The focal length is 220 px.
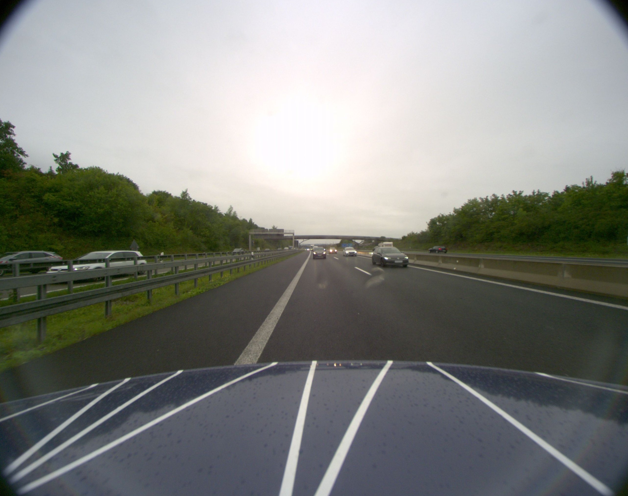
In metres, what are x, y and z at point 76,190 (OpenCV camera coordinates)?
(-28.70, -6.86, 27.09)

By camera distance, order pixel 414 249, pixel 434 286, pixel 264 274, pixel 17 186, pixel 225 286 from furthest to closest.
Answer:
pixel 414 249 > pixel 17 186 > pixel 264 274 > pixel 225 286 > pixel 434 286

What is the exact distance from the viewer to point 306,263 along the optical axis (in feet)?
73.5

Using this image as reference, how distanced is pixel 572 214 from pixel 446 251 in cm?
1561

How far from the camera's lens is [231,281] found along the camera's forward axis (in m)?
11.7

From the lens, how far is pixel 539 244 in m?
31.3

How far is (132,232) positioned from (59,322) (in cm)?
3771

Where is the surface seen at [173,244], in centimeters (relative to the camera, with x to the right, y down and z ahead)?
(-2614, -58, 4178)

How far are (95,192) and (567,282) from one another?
41646 millimetres

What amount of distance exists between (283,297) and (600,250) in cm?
3521

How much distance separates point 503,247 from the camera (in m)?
36.3

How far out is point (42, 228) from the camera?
933 inches

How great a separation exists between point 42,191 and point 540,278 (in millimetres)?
47560

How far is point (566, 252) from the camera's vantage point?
2681 centimetres

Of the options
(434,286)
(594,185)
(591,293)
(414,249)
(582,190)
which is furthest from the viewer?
(414,249)

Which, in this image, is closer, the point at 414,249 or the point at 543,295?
the point at 543,295

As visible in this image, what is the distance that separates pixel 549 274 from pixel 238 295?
10723 millimetres

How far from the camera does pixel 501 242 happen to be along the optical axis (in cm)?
3805

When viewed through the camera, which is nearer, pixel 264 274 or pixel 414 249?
pixel 264 274

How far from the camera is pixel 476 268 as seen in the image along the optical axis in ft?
35.8

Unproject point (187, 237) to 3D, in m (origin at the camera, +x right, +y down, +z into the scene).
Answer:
(-25.87, -2.20, 45.78)

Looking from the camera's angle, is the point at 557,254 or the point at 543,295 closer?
the point at 543,295

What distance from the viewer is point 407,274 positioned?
12451mm
